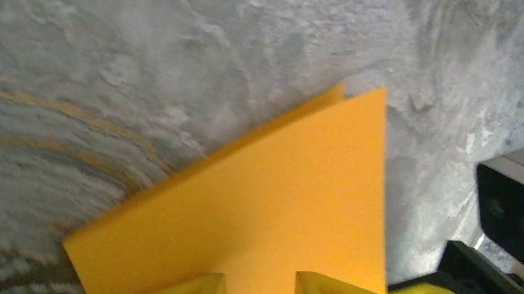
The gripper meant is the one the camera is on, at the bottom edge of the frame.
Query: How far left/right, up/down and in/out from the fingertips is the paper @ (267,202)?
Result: 0.2 centimeters right, then 1.7 centimeters up, then 1.6 centimeters forward
